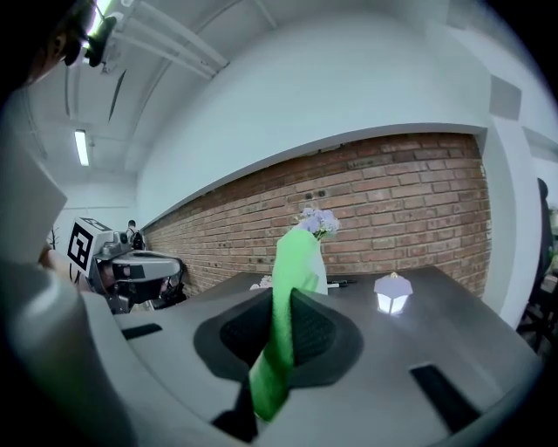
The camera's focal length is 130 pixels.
Let me know how far beyond point (x=326, y=246) point (x=194, y=178) sits along the viewing direction. Around 283 mm
Guess how far point (x=302, y=129) is from the lens. Around 550 mm
Report the depth value at point (x=173, y=231). Around 1509 mm
Where along the depth axis is point (x=180, y=228), counting from the camera? Around 1380 mm
I need to know if point (x=395, y=234) is closer than 200 mm to the camera. Return a boolean. False
What distance is there between point (x=194, y=178) and point (x=180, y=228)? Around 775 mm
Where along the depth axis is point (x=284, y=215), counting from the camera? Around 769 mm
